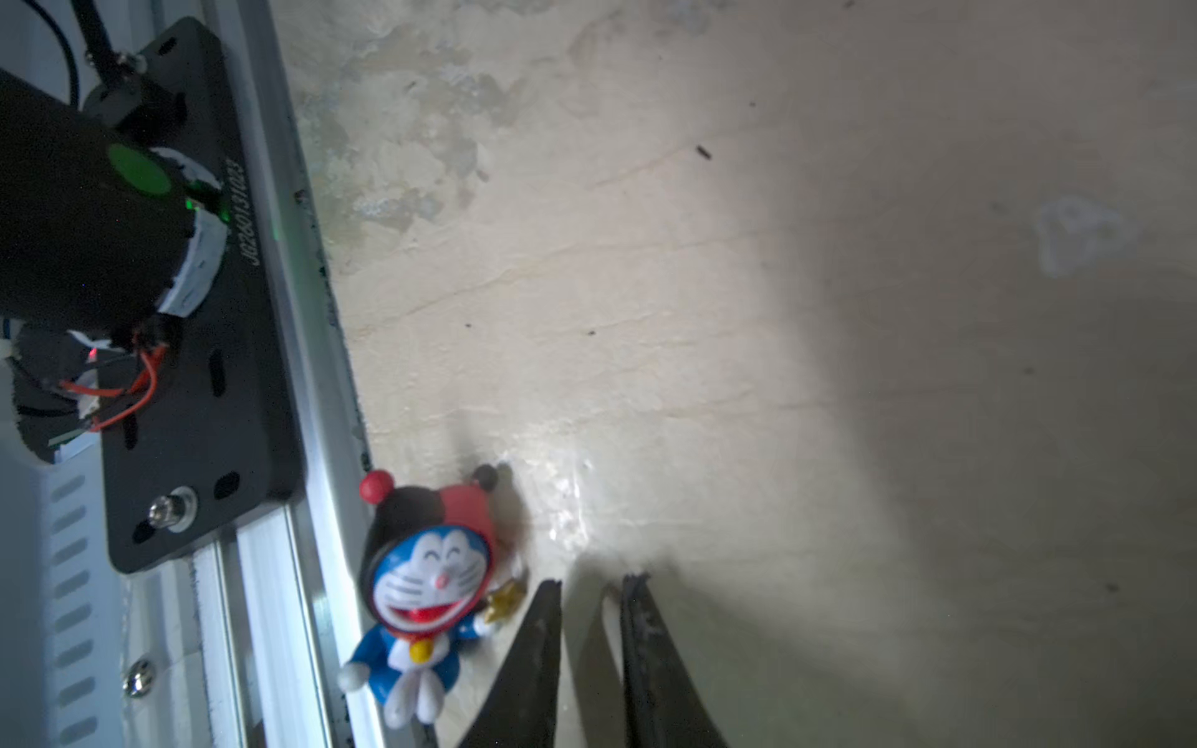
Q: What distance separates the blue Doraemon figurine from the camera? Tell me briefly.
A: Roughly 9 cm.
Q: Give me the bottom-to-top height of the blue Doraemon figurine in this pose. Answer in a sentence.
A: It's 3 cm tall.
